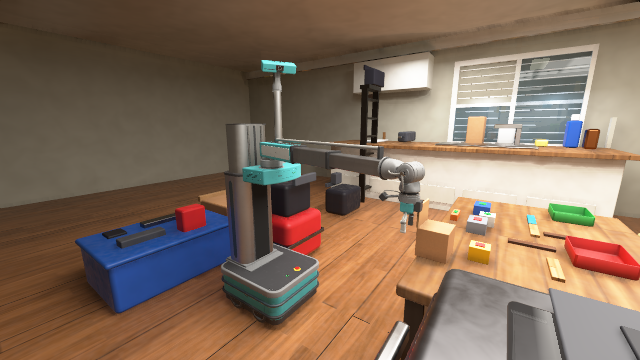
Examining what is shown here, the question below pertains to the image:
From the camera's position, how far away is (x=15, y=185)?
13.299 feet

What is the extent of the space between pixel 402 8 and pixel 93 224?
15.819 feet

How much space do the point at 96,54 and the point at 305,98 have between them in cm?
401.8

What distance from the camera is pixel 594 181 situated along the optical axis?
2.852 m

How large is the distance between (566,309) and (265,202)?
1661 millimetres

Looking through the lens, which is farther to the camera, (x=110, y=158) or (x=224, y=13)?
(x=110, y=158)

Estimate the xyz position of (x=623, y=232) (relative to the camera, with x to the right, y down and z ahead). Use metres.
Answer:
(1.276, 0.221, 1.093)

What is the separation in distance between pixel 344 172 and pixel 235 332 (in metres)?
3.424

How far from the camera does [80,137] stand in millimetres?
4606

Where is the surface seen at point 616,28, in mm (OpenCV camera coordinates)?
(3788, -1936, 3321)

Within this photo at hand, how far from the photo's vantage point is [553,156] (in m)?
2.902

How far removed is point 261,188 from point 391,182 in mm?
2835

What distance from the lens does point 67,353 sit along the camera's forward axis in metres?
1.428

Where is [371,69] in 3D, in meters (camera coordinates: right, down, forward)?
(0.759, -1.628, 3.830)

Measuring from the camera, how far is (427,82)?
4352 millimetres

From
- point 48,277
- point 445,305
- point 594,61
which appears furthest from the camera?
point 594,61

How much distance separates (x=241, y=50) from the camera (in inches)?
204.69

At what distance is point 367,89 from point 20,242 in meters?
4.532

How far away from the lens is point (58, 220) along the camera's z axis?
344.7cm

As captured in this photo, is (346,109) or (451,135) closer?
(451,135)

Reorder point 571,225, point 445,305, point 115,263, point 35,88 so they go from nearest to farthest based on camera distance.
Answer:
point 445,305 → point 571,225 → point 115,263 → point 35,88

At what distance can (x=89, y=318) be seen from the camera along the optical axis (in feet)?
5.538

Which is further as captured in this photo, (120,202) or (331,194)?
(120,202)
